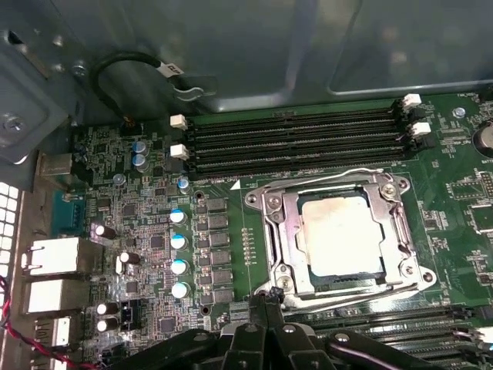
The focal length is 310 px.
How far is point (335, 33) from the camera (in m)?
0.155
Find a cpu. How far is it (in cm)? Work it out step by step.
Position in the image: (340, 233)
Endpoints: (304, 238), (382, 233)
Size in the image = √((382 - 304)² + (238 - 233)²) = 78 px
Actual size ≈ 4.5 cm
Distance from the camera = focal length · actual size / size in the image = 310 · 4.5 / 78 = 17.9 cm
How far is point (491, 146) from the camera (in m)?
0.192
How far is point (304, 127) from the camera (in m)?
0.202
